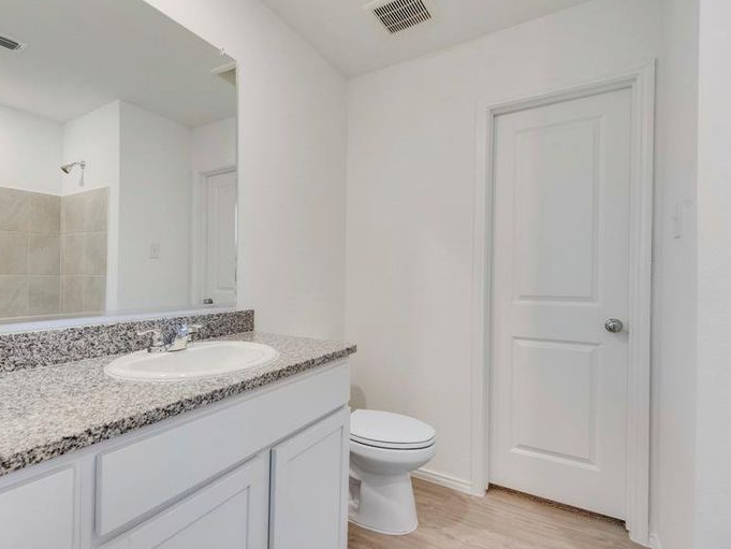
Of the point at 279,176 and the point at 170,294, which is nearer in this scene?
the point at 170,294

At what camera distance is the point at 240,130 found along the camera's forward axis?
1670mm

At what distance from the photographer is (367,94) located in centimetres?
240

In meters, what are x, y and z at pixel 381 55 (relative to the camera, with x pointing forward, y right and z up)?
(2.22, 0.08, 1.22)

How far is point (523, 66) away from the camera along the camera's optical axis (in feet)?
6.57

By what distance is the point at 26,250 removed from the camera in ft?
3.41

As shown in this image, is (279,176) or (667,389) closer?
(667,389)

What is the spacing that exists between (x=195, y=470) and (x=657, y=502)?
1816mm

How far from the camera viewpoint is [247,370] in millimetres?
1011

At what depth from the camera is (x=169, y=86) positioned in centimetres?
145

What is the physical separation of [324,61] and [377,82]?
33 centimetres

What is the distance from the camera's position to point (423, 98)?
2228 millimetres

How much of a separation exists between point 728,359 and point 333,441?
3.64 ft

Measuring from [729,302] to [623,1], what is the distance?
1441 mm

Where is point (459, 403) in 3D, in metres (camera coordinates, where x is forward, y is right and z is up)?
(2.10, 0.48, -0.67)

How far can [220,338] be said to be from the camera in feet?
4.97

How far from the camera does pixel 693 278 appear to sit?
1.17 metres

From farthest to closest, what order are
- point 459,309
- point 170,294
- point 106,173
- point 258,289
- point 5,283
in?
point 459,309 > point 258,289 > point 170,294 > point 106,173 > point 5,283

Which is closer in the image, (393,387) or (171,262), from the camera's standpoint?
(171,262)

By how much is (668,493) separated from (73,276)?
213 centimetres

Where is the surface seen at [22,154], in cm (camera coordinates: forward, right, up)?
(104, -97, 34)

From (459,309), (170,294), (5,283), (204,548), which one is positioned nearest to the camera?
(204,548)

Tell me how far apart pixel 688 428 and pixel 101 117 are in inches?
79.7
